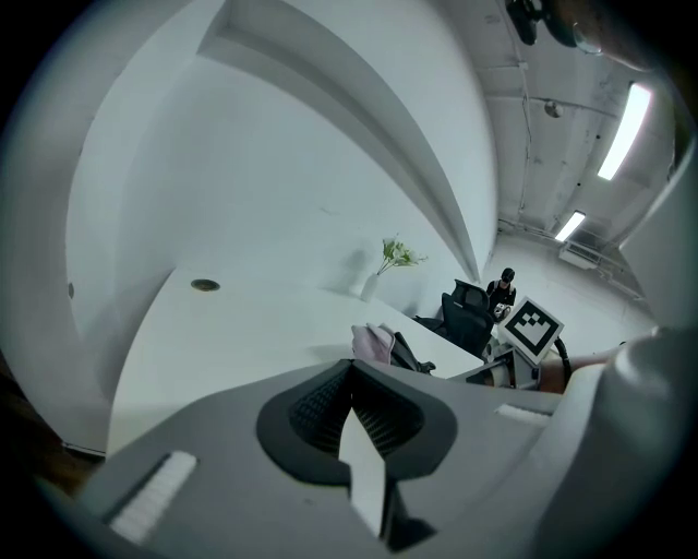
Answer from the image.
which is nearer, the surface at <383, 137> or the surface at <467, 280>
the surface at <383, 137>
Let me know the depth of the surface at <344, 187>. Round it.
It's roughly 56 cm from the lens.
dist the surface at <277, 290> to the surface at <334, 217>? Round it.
My estimate is 33 cm.
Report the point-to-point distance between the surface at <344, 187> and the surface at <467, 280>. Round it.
Straight line: 320 cm.
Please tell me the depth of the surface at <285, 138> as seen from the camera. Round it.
38 cm from the camera.
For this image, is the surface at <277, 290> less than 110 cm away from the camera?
Yes
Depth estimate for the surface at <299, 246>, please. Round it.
The surface at <299, 246> sits about 54 cm away.
